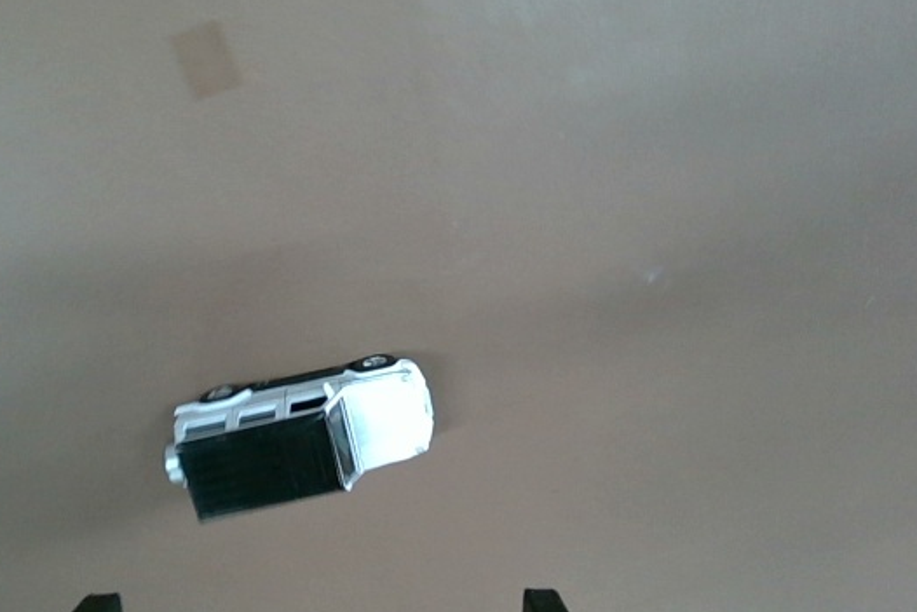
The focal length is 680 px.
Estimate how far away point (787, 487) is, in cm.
39.8
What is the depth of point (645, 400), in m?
0.374
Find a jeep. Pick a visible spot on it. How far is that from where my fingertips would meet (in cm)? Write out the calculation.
Where the fingertips would meet: pixel (327, 604), depth ≈ 16.4 cm
Jeep: pixel (300, 442), depth ≈ 31.4 cm
Ahead = object depth − fingertip depth = 31.4 − 16.4 = 15.0 cm
Right of the fingertips ≈ -2.2 cm
Down from the fingertips ≈ -1.9 cm
Straight-line distance = √(ahead² + right² + down²) = √(15.0² + (-2.2)² + (-1.9)²) = 15.3 cm
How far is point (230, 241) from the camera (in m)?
0.331
